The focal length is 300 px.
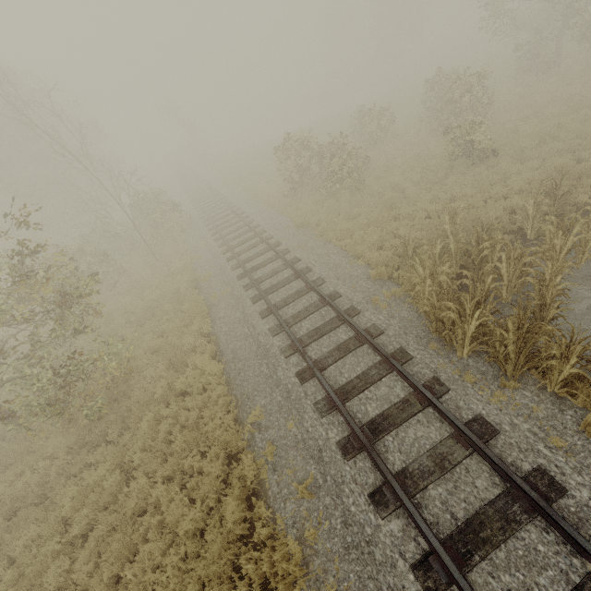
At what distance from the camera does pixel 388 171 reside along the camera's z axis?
16.4m

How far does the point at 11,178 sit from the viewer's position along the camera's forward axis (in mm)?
19469

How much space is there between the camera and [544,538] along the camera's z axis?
4004 millimetres

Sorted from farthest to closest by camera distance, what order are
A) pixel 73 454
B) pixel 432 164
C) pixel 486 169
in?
pixel 432 164, pixel 486 169, pixel 73 454

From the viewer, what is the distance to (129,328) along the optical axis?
12578 millimetres

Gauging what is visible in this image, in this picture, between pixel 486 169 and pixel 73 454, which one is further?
pixel 486 169

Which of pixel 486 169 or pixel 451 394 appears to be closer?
pixel 451 394

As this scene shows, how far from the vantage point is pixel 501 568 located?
3934 millimetres

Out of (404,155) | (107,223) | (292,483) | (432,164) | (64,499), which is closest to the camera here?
(292,483)

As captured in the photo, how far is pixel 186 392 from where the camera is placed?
9.33m

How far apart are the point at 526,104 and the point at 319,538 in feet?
73.5

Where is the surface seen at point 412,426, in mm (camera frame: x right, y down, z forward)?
(2236, 2501, 5656)

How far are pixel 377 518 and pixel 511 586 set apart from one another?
175 centimetres

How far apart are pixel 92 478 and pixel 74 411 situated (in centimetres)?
290

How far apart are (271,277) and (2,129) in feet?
76.6

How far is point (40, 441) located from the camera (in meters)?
9.22

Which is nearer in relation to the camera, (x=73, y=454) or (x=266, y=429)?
(x=266, y=429)

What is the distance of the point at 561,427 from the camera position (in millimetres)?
4984

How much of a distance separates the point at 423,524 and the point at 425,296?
4800mm
